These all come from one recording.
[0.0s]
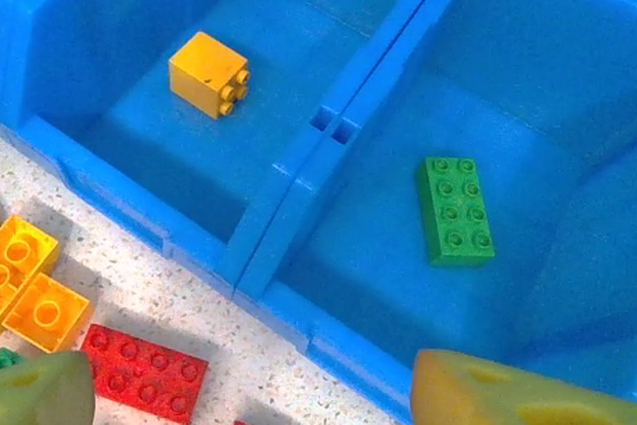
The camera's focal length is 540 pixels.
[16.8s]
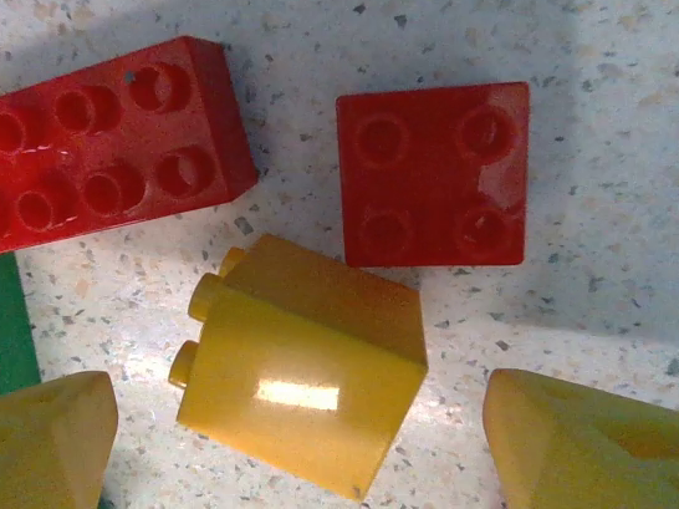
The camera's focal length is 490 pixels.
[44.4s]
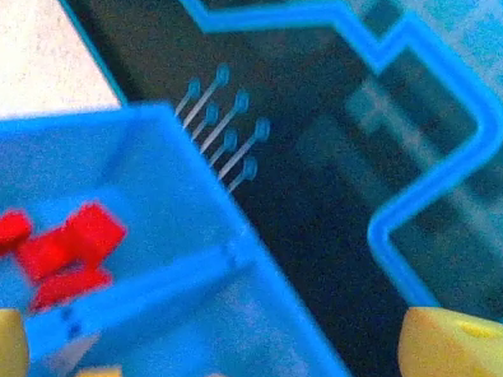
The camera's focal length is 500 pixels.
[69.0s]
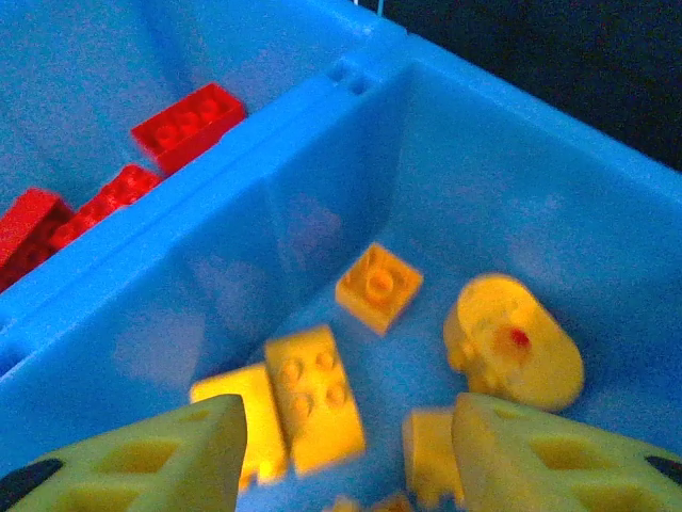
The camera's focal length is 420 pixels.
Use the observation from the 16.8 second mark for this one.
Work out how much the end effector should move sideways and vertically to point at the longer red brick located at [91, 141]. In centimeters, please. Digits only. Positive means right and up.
(-4.1, +4.3)
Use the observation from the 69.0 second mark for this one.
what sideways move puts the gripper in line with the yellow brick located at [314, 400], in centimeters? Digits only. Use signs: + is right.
-1.4
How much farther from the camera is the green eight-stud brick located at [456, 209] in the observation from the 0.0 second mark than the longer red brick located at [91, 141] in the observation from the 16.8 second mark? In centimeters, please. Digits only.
21.7
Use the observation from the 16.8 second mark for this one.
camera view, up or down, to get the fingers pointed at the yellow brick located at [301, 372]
up
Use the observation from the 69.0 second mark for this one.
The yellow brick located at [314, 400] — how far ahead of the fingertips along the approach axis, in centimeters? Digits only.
6.5
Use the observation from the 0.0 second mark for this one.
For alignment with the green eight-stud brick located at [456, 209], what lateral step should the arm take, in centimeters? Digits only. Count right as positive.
+12.0
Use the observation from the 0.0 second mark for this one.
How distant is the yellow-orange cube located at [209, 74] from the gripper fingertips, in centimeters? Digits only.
25.9
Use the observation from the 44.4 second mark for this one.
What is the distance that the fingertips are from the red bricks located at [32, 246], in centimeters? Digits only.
34.1
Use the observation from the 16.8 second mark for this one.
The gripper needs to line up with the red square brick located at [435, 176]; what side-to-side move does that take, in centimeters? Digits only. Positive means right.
+2.3
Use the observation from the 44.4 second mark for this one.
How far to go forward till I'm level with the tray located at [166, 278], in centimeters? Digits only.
19.6
